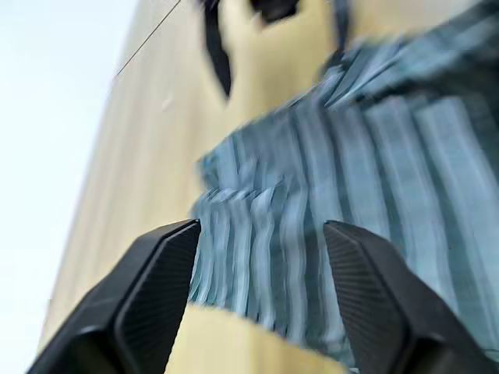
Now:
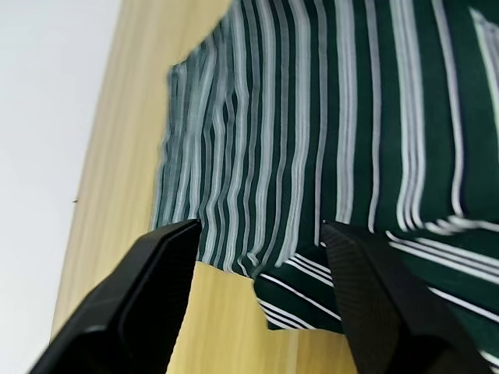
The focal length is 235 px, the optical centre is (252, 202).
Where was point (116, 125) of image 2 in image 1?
[111, 237]
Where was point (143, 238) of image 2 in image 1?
on the gripper
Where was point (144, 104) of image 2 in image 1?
[148, 221]
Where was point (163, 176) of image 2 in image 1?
hidden
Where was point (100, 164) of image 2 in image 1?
[89, 279]
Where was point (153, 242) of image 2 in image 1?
on the gripper
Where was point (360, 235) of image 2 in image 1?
on the gripper
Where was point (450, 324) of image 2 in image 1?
on the gripper
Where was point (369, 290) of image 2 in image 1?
on the gripper
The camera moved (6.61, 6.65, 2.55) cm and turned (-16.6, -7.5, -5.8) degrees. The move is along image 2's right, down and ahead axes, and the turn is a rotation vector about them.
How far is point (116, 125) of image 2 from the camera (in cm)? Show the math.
In image 1: (111, 237)
Lens distortion: small
With the camera's turn undone = (111, 237) rotated by (16.6, 7.5, 5.8) degrees = (150, 156)
Disparity in x = 150 - 116 = 34 px
Pixels from centre = 150 - 252 = -102 px
Depth = (focal length · move right - pixels from centre · move ahead) / disparity = (235 · 6.61 - (-102) · 2.55) / 34 = (1553.35 - (-260.1)) / 34 = 1813.45 / 34 = 53.3 cm
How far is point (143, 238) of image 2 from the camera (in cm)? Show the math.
In image 1: it moves with the camera, so can't triangulate
Estimated depth ≈ 7.5 cm
